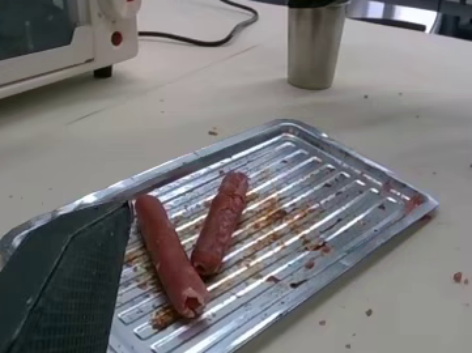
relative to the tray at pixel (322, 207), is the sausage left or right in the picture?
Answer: Left
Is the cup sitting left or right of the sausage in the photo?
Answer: Right
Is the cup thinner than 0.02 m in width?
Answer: Nope
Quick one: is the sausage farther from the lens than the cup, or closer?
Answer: Closer
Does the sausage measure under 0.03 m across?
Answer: Yep
